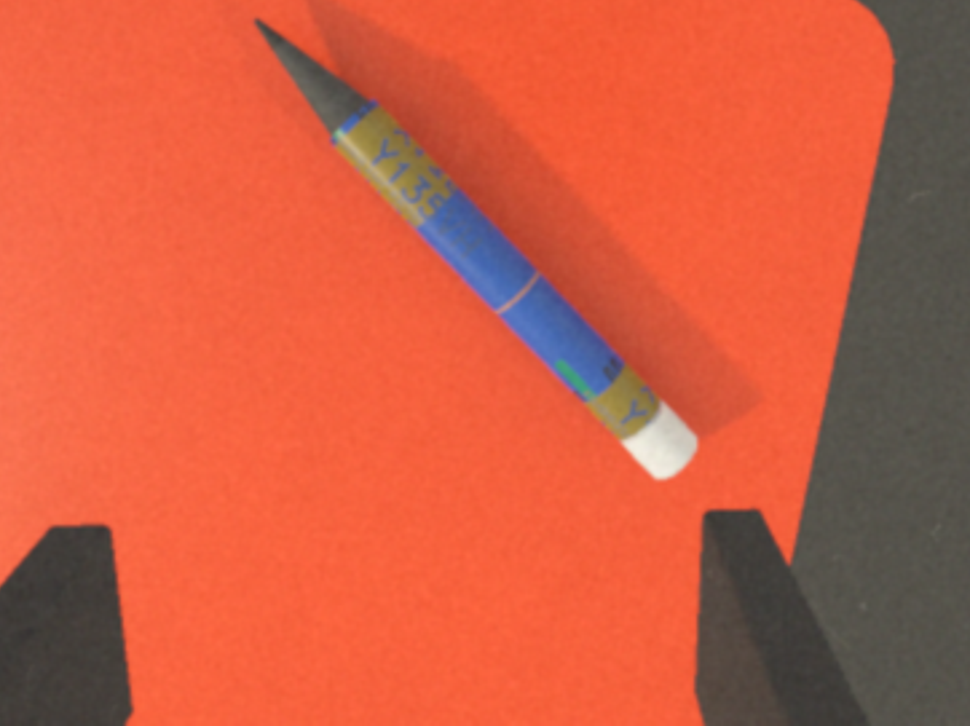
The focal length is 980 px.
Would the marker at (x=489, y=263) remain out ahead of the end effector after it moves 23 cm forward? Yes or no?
No
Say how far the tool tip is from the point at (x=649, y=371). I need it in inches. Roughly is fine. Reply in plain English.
Straight-line range from the fingertips to the point at (x=649, y=371): 5 in.
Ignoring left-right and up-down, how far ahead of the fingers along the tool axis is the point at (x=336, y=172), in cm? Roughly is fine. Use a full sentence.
Measured along the approach axis, the fingertips are short of the point at (x=336, y=172) by 12 cm.
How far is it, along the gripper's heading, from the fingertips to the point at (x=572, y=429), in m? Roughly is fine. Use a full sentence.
Measured along the approach axis, the fingertips are short of the point at (x=572, y=429) by 0.12 m.
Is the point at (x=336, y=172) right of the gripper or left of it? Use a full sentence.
Relative to the end effector, the point at (x=336, y=172) falls on the left.
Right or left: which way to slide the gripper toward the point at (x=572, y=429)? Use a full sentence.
In this image, the point at (x=572, y=429) sits on the gripper's right.
